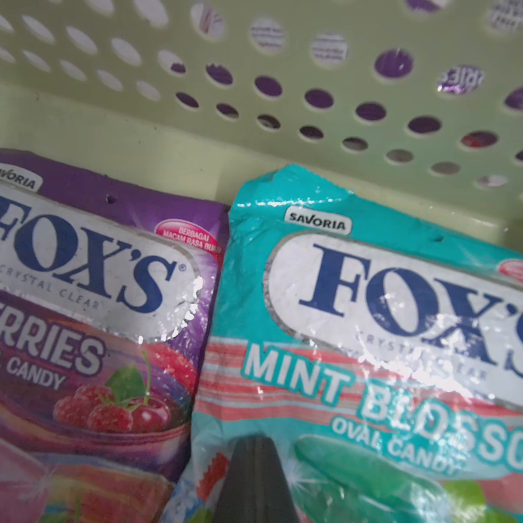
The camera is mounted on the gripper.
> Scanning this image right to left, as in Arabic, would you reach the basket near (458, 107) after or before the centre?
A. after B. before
B
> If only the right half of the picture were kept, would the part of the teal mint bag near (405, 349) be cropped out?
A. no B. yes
A
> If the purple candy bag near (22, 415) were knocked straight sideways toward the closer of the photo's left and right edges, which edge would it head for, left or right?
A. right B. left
B
